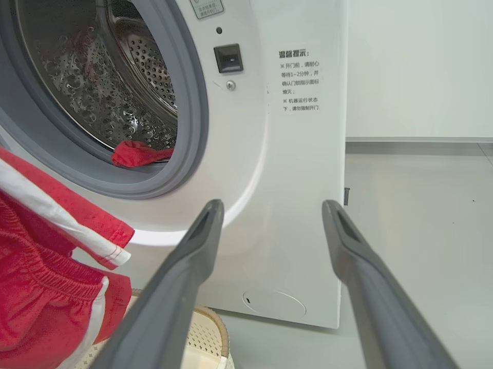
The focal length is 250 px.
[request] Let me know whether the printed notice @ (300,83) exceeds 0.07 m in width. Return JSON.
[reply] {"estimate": false}
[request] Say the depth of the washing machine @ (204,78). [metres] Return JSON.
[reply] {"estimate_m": 0.228}
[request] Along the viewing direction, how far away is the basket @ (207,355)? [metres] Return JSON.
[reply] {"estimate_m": 0.395}
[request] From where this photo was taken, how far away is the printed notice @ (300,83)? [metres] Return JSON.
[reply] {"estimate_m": 0.192}
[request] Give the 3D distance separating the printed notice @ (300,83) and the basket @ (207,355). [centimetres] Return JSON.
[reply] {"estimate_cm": 40.8}
